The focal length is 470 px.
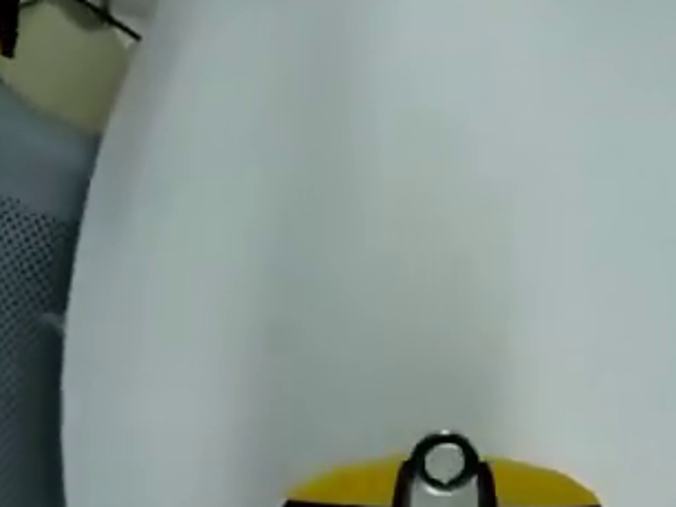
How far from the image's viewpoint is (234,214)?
0.554 feet

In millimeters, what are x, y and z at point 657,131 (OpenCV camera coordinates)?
(122, -49, 147)

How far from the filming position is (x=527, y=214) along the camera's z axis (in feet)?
0.487

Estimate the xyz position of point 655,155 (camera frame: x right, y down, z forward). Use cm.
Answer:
(11.8, -3.8, 14.5)

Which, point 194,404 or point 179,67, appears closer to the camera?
point 194,404

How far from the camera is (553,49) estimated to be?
0.543 feet

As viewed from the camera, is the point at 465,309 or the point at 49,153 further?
the point at 49,153

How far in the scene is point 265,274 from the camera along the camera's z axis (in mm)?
160

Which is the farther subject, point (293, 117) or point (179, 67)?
point (179, 67)

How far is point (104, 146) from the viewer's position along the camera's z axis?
19.3 cm

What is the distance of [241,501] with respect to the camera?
0.460ft

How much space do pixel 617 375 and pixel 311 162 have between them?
0.426 ft

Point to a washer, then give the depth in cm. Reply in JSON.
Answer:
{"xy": [445, 464], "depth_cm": 12.3}

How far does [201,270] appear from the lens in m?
0.165

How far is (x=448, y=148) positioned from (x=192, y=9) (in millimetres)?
152

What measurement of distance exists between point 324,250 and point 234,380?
5.4 centimetres

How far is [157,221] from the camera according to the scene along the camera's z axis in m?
0.175

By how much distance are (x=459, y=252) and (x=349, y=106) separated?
7.0 centimetres
